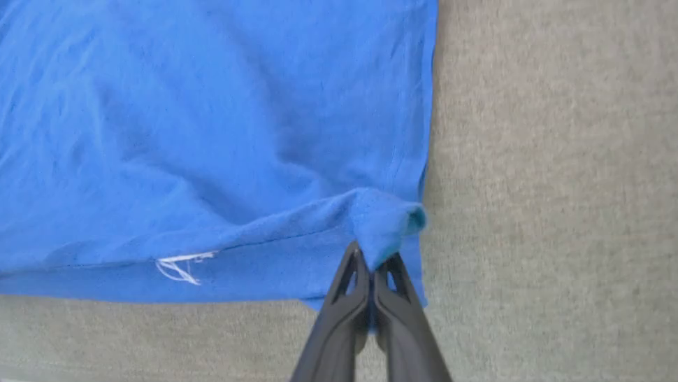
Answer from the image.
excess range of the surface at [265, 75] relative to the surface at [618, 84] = 52 millimeters
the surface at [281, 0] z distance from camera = 200 millimeters
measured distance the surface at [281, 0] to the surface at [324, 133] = 87 millimeters
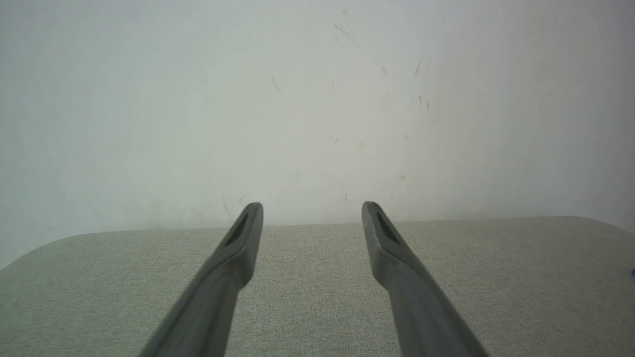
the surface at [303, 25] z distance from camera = 438 millimeters
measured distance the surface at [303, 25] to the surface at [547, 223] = 576 millimeters
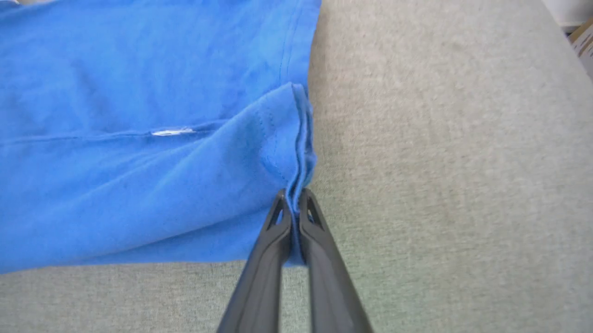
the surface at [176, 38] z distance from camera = 169 millimeters
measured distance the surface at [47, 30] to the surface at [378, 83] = 267 millimeters
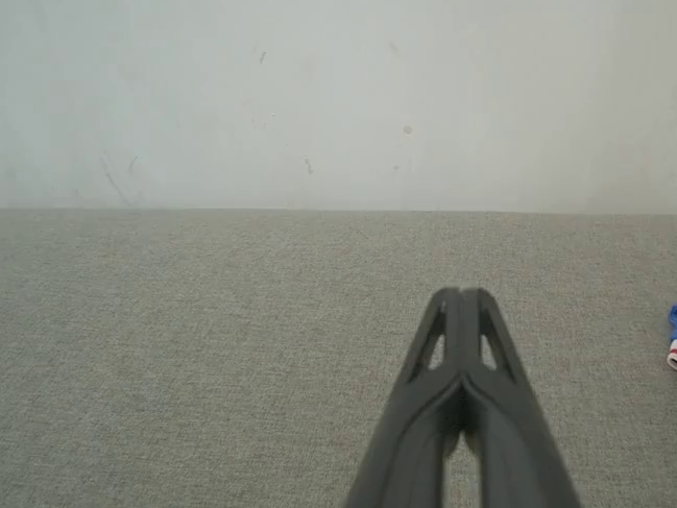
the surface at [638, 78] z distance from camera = 482 millimeters
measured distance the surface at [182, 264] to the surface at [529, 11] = 398 millimeters
